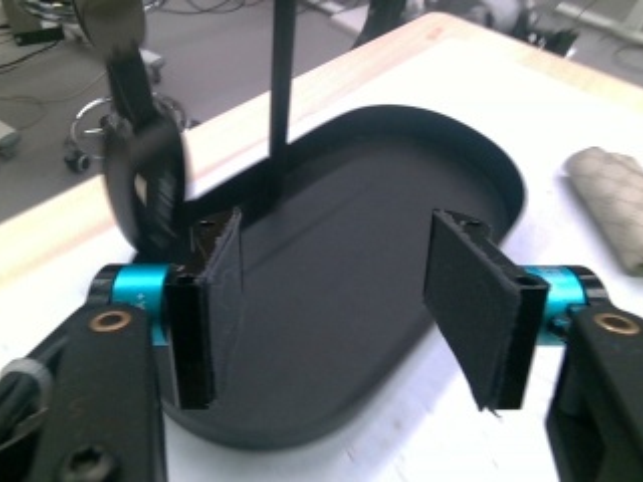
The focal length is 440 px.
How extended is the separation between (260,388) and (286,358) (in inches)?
0.86

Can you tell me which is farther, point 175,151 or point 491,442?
point 491,442

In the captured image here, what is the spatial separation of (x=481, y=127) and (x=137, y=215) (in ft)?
1.064

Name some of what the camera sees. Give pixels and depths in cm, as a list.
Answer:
- beige patterned pouch (635,213): 30.9 cm
- upright post (280,91): 24.6 cm

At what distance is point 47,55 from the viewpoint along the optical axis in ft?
5.153

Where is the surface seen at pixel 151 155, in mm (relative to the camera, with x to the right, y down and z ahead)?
(-75, -38, 189)

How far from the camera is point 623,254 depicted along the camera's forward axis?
0.304 m

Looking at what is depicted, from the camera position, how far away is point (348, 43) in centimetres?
188.0

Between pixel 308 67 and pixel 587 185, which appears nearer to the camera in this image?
pixel 587 185

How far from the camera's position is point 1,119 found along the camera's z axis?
130.6 cm

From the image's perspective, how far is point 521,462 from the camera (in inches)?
8.57

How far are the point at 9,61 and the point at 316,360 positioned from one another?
6.096ft

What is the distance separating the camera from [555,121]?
42.7 cm

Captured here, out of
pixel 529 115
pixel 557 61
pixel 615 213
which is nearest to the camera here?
pixel 615 213

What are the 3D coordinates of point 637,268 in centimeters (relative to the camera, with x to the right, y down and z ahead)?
(21.2, 1.8, 30.3)

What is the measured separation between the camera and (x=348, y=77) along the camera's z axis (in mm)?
477

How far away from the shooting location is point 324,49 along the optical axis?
6.003ft

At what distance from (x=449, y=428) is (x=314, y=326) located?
8.8 cm
